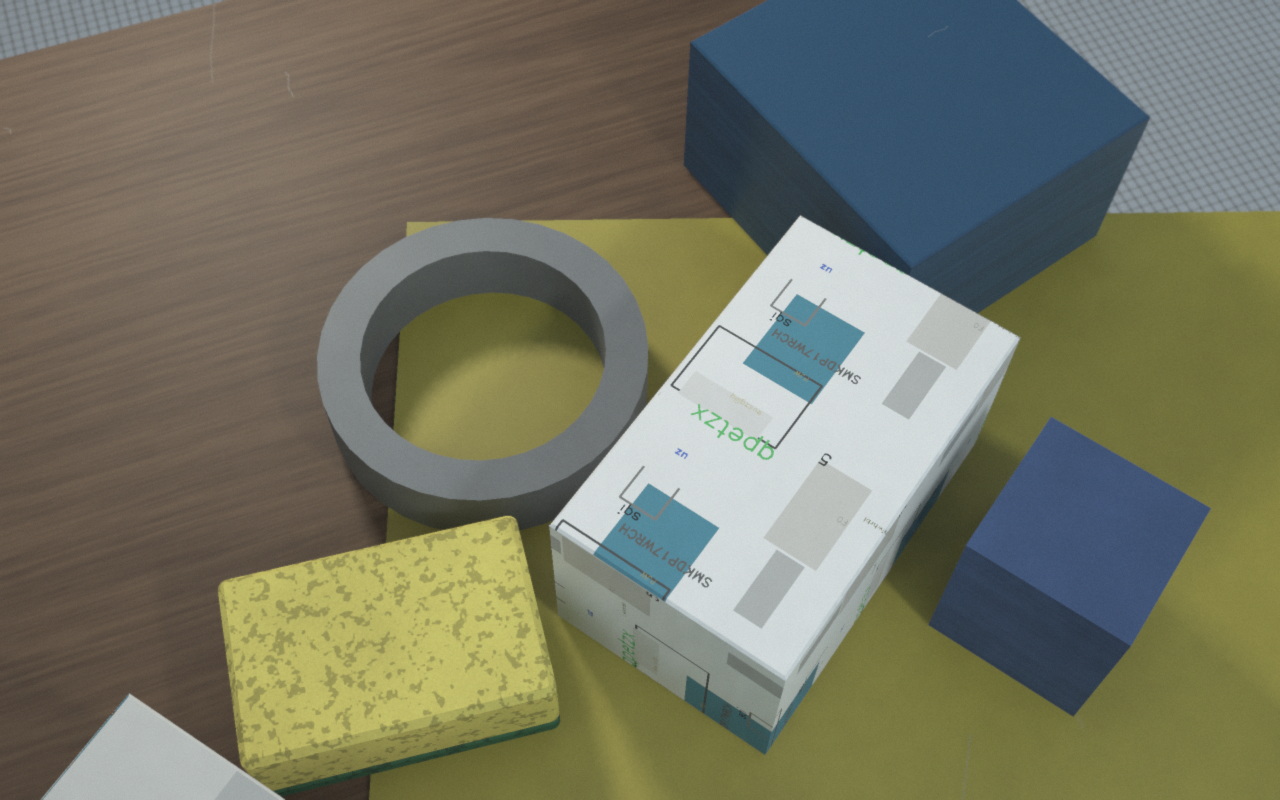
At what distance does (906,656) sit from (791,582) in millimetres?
76

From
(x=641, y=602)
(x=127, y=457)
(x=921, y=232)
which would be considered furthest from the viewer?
(x=127, y=457)

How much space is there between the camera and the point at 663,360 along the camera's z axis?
1.629 feet

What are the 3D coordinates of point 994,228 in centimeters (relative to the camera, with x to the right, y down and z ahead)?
(10.7, -5.2, 45.7)

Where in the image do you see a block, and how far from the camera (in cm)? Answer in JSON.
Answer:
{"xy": [1067, 566], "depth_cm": 39.9}

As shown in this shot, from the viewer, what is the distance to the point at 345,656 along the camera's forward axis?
412mm

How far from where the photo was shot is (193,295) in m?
0.51

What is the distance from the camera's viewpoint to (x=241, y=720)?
15.86 inches

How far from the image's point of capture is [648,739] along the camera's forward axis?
17.07 inches

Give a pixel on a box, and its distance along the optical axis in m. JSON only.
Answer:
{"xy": [777, 479], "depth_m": 0.403}

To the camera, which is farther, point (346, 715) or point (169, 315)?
point (169, 315)

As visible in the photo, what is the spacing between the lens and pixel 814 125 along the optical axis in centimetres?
46.4

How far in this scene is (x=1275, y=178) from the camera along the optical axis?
1463 mm

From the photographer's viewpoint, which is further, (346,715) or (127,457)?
(127,457)

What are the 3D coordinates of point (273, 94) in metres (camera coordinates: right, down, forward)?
(-0.134, -0.111, 0.553)

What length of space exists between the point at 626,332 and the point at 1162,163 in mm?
1140

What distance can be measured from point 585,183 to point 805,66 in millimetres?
96

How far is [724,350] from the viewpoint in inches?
16.66

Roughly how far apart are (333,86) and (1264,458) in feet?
1.13
